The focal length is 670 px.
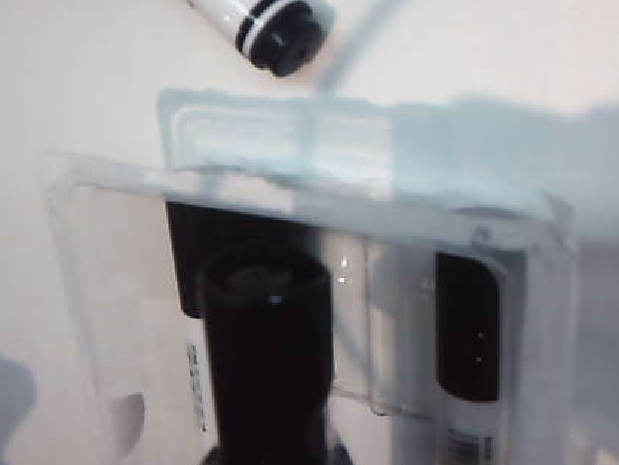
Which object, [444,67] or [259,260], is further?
[444,67]

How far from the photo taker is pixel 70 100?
173 millimetres

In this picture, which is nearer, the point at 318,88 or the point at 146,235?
the point at 318,88

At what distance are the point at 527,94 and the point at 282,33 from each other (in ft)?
0.141

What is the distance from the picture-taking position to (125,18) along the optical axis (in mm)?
152

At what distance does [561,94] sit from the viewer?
10.6cm

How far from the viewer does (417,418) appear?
0.142m

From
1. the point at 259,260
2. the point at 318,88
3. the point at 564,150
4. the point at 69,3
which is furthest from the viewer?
the point at 69,3

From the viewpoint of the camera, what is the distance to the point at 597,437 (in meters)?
0.124

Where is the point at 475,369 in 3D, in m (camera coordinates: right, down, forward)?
(0.028, 0.023, 0.115)

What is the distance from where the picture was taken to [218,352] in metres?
0.080

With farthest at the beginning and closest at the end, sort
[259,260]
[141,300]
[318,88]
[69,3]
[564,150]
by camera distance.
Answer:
[141,300]
[69,3]
[318,88]
[564,150]
[259,260]

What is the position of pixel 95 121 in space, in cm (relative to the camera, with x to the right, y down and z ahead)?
(-5.4, -2.8, 17.1)

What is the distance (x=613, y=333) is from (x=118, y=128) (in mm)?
120

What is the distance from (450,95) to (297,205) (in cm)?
3.8

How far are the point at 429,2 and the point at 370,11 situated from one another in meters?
0.012

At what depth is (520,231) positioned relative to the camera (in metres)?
0.113

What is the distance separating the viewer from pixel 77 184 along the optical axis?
7.26 inches

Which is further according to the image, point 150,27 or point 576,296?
point 150,27

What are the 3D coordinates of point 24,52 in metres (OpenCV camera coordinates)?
(-0.074, -0.047, 0.176)

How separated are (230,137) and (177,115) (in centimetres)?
1.6

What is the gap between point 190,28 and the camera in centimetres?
14.2

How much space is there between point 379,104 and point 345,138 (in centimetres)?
1.1
